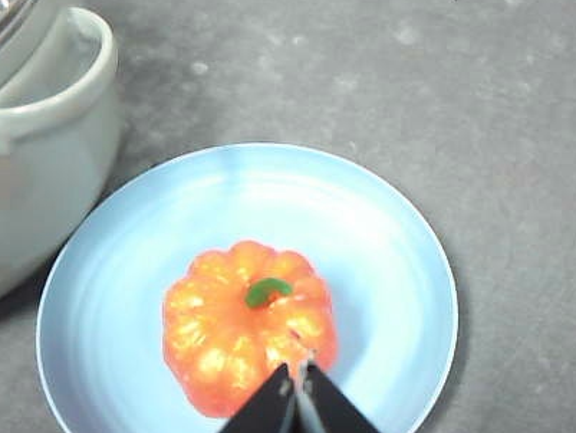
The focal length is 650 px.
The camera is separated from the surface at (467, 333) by 32.2 centimetres.
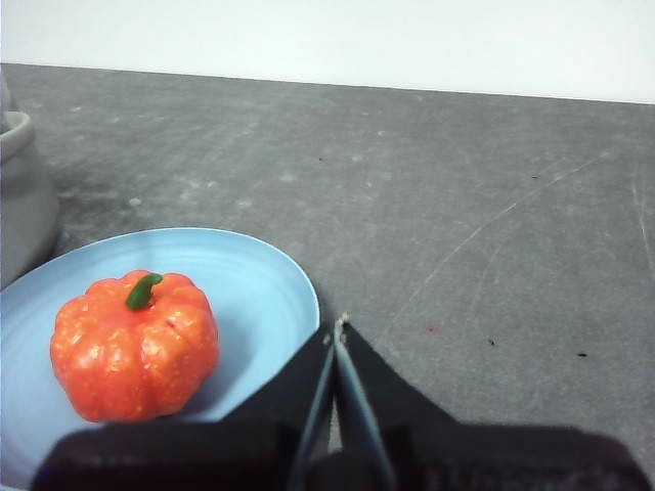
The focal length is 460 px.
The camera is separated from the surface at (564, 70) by 67.0 centimetres.
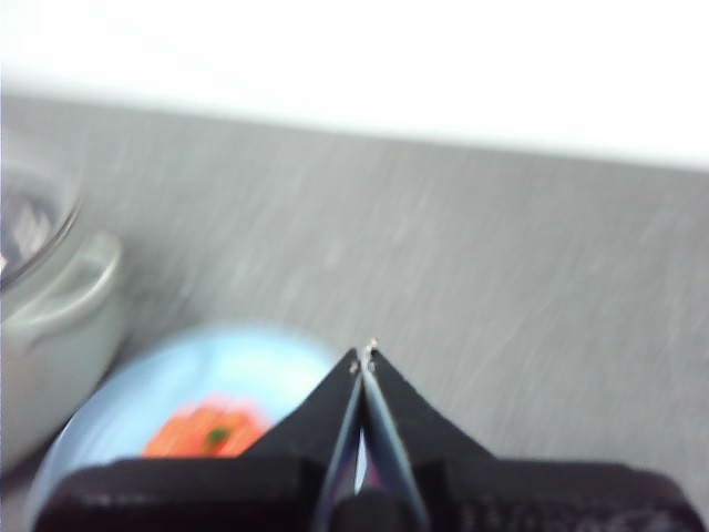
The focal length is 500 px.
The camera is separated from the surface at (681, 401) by 37.7 centimetres.
